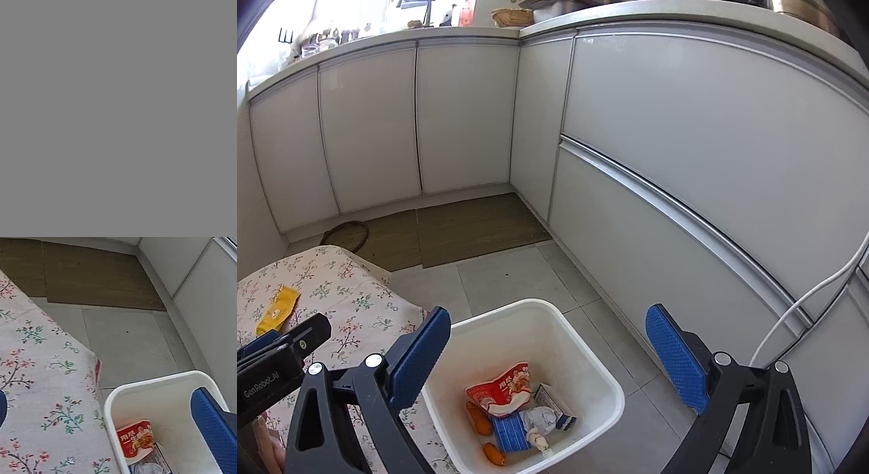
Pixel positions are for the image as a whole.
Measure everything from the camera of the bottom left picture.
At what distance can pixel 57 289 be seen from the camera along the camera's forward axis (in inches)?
29.50

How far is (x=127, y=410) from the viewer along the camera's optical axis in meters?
0.362

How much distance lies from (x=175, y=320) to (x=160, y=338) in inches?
4.82

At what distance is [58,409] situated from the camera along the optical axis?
25.8cm

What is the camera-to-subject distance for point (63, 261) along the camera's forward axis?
85.0 centimetres

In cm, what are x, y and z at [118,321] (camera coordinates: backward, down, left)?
(-77.7, -11.8, -0.2)

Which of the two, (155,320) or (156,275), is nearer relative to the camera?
(155,320)

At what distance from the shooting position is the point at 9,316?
30.3 centimetres

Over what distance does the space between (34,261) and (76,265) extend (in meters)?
0.176

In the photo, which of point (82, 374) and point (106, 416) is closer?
point (106, 416)

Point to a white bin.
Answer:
(207,383)

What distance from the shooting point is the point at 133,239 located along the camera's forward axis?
96.8cm

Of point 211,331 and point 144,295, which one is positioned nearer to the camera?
point 211,331

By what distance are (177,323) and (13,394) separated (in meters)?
0.727

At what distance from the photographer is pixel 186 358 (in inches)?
31.63

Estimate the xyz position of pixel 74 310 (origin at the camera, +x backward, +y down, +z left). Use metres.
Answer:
(-0.722, -0.145, 0.144)

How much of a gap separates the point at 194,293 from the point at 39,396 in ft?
2.064

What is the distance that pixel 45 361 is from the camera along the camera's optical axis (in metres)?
0.287
